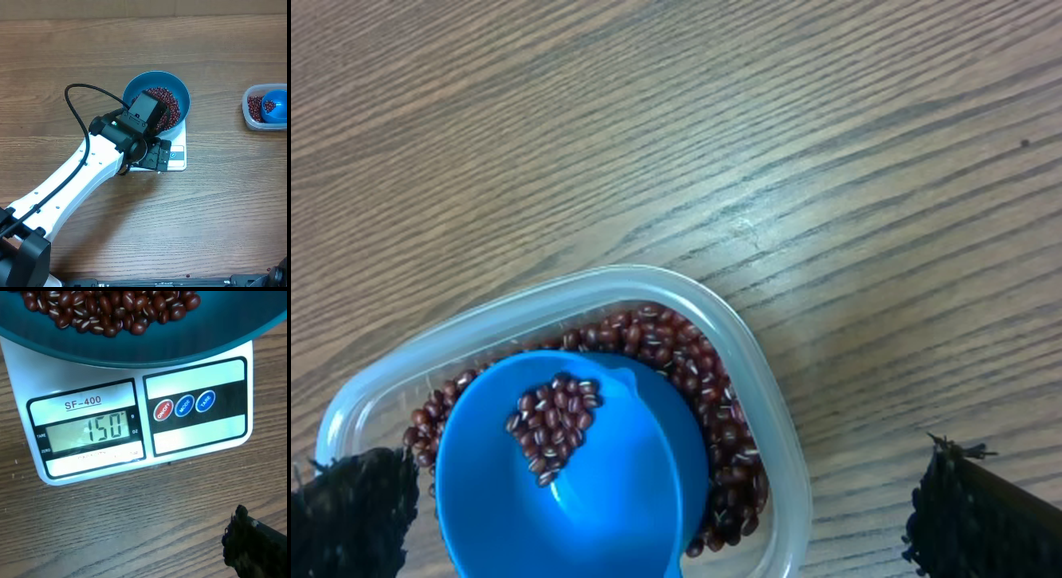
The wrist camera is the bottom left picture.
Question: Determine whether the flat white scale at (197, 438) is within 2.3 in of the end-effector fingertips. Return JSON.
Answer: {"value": false}

